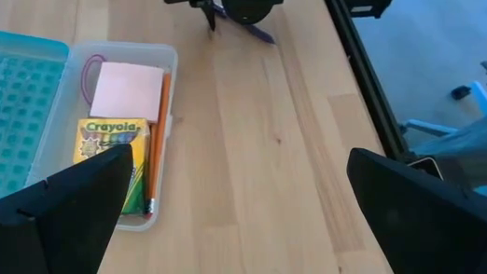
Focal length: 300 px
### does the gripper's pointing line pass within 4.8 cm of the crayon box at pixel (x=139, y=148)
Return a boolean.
false

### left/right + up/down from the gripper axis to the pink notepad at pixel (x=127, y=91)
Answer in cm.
Aligning the claw with the pink notepad at pixel (x=127, y=91) in the gripper's own frame takes 11.1 cm left and 4.5 cm down.

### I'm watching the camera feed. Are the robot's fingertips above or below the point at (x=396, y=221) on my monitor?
In the photo, the robot's fingertips are above the point at (x=396, y=221).

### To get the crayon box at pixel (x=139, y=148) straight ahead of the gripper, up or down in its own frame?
In the tool frame, the vertical direction toward the crayon box at pixel (x=139, y=148) is down.

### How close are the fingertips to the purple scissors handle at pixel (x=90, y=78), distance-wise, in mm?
The distance from the fingertips to the purple scissors handle at pixel (x=90, y=78) is 316 mm.

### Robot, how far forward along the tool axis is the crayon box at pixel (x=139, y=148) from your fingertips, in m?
The fingertips would come level with the crayon box at pixel (x=139, y=148) after a forward move of 0.176 m.

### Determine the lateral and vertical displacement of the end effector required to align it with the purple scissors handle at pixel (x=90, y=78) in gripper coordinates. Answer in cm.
The sideways and vertical offset from the gripper's axis to the purple scissors handle at pixel (x=90, y=78) is 16.4 cm left and 3.6 cm down.

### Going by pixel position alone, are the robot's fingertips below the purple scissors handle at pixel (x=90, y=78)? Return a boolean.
True.

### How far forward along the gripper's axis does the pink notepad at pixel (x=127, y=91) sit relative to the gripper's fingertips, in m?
The axial distance from the jaws to the pink notepad at pixel (x=127, y=91) is 0.239 m.

